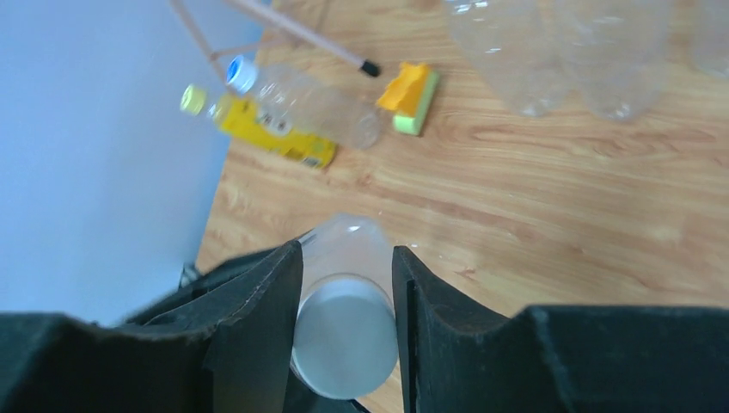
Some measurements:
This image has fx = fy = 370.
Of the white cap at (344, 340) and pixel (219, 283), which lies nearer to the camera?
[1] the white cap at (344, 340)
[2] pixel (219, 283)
[1] the white cap at (344, 340)
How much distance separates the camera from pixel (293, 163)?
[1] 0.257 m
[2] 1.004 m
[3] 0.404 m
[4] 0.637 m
[4] 0.637 m
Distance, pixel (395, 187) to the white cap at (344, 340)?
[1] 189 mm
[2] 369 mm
[2] 369 mm
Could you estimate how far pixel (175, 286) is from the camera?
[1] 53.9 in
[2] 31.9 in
[2] 31.9 in
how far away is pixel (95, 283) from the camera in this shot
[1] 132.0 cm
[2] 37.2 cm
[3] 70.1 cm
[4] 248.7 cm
[3] 70.1 cm
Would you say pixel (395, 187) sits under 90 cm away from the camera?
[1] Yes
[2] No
[1] Yes
